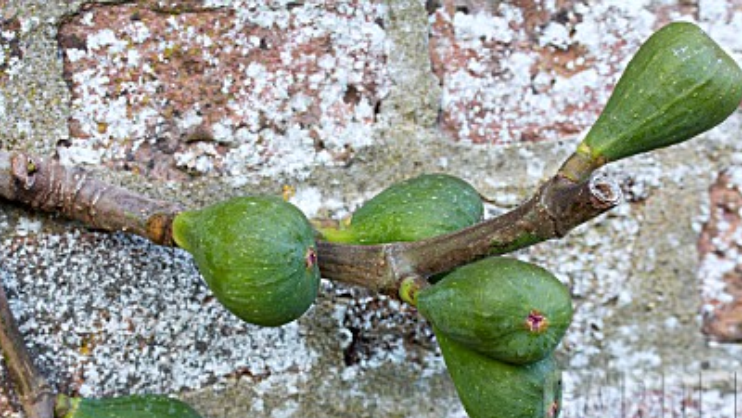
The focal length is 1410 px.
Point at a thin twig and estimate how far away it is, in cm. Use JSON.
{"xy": [34, 392], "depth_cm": 49.2}
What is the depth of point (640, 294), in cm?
52.9
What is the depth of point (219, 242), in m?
0.451
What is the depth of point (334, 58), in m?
0.523
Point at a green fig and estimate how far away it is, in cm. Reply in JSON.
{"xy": [665, 95], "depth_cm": 41.7}
